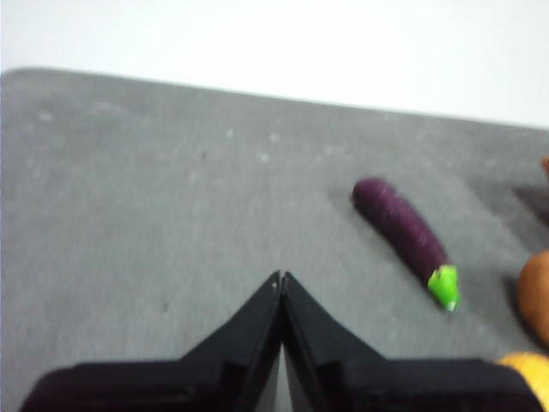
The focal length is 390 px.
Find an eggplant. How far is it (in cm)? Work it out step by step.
Pixel: (407, 239)
Opposite edges: (396, 253), (428, 226)
Size in pixels = √((428 - 396)² + (253 - 226)²) = 42 px
Physical size ≈ 4.1 cm
Distance = focal length · physical size / size in pixels = 390 · 4.1 / 42 = 38.1 cm
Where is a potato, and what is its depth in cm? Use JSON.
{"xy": [536, 296], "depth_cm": 30.1}
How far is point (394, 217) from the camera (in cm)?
37.7
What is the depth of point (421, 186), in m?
0.51
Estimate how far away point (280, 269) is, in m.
0.33
